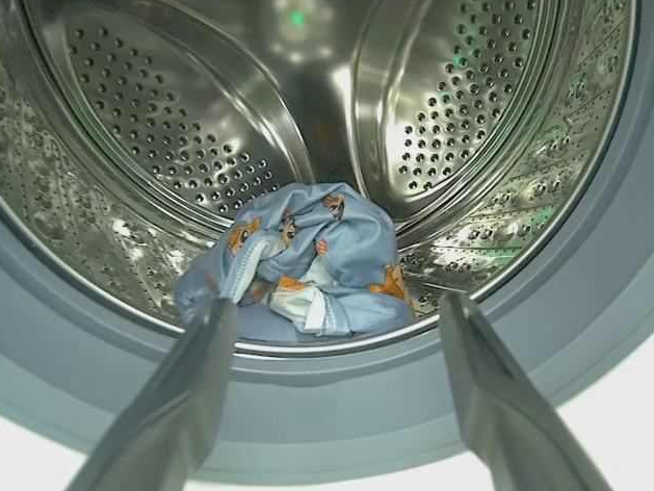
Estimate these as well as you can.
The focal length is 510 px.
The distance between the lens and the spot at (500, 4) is 42.9 centimeters.
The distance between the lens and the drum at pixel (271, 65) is 44.8 centimeters.
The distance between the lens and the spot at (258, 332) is 31.5 centimeters.
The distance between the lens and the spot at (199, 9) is 41.9 centimeters.
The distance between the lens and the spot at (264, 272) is 35.6 centimeters.
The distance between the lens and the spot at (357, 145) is 47.5 centimeters.
